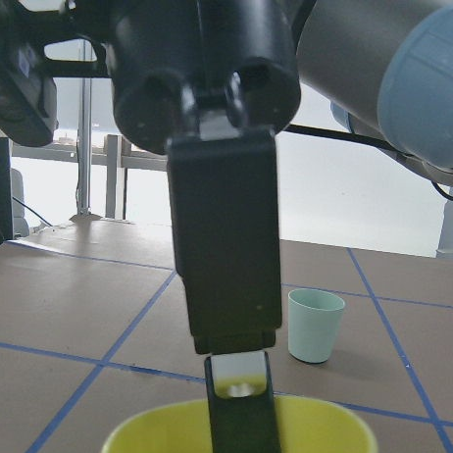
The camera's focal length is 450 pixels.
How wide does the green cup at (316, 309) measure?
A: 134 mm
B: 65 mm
B
